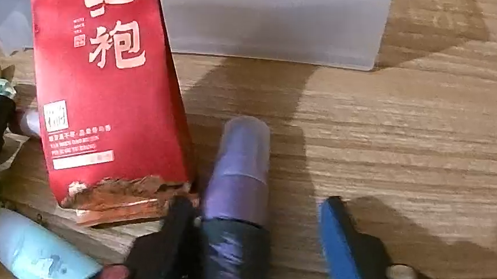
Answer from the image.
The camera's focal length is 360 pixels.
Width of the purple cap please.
1.9 centimeters.
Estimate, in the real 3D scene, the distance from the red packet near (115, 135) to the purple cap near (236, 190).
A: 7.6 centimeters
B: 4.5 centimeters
B
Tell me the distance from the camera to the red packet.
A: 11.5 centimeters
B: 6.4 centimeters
A
